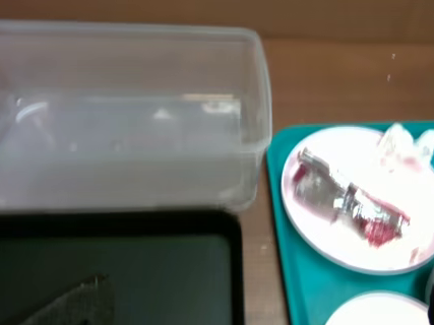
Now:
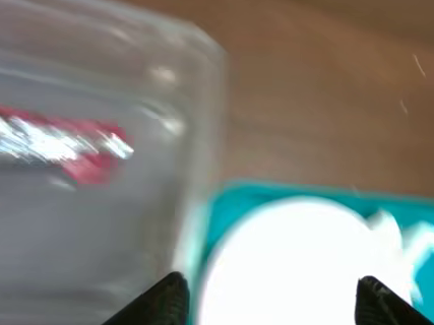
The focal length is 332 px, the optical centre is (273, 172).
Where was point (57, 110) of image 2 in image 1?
[171, 105]
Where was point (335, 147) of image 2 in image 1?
[349, 105]
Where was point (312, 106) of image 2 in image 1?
[325, 86]
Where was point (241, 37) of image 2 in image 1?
[268, 60]
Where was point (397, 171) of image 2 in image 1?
[400, 112]
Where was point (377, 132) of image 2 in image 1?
[377, 93]
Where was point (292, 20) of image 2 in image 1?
[298, 47]
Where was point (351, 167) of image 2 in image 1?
[364, 113]
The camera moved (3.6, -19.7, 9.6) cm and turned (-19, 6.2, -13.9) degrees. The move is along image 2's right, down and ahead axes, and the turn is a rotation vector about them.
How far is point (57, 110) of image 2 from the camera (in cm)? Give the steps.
Same point in image 1: (171, 105)
Lens distortion: small
Without the rotation = (171, 105) rotated by (19, -6.2, 13.9) degrees = (149, -62)
Parallax in y = -62 - 110 = -172 px
Pixels from centre = -62 - 172 = -234 px
Depth = (focal length * move down - pixels from centre * move ahead) / parallax = (332 * (-19.7) - (-234) * 9.6) / (-172) = (-6540.4 - (-2246.4)) / (-172) = -4294 / (-172) = 25.0 cm
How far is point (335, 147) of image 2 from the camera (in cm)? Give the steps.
Same point in image 1: (349, 105)
Lens distortion: small
Without the rotation = (349, 105) rotated by (19, -6.2, 13.9) degrees = (348, 1)
Parallax in y = 1 - 147 = -146 px
Pixels from centre = 1 - 172 = -171 px
Depth = (focal length * move down - pixels from centre * move ahead) / parallax = (332 * (-19.7) - (-171) * 9.6) / (-146) = (-6540.4 - (-1641.6)) / (-146) = -4898.8 / (-146) = 33.6 cm
